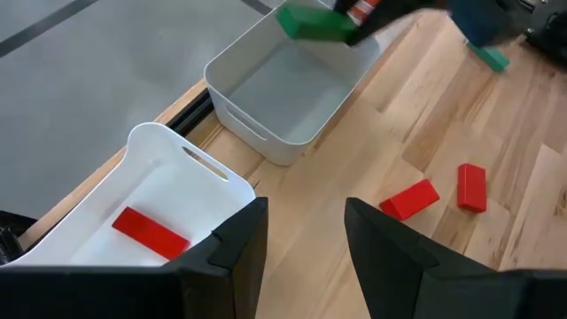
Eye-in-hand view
(1) Q: distance between the white bin seen at (168, 191) and pixel (166, 176)?
a) 3.6 centimetres b) 1.8 centimetres c) 13.9 centimetres d) 7.1 centimetres
Solution: b
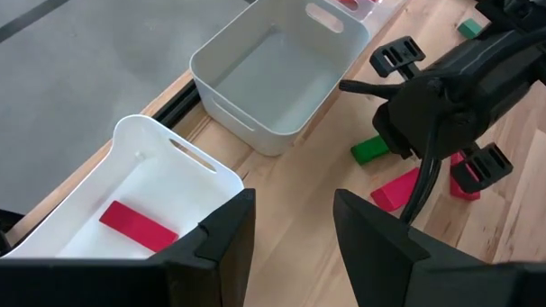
(2) Q: distance between the white bin seen at (163, 183) and pixel (527, 248)?
a) 44.3 centimetres b) 14.6 centimetres c) 30.6 centimetres d) 21.1 centimetres
Solution: a
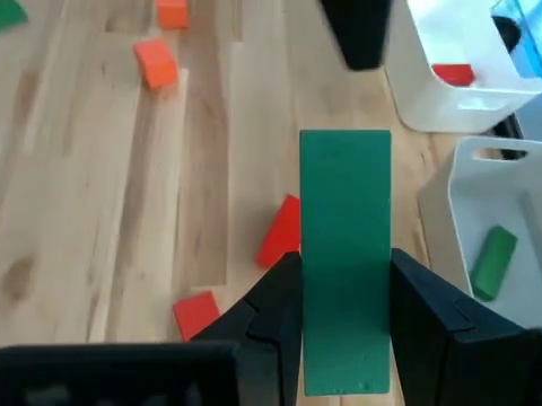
(3) Q: distance between the white bin seen at (525, 244) and pixel (285, 63)?
a) 19.9 centimetres b) 33.0 centimetres
Solution: b
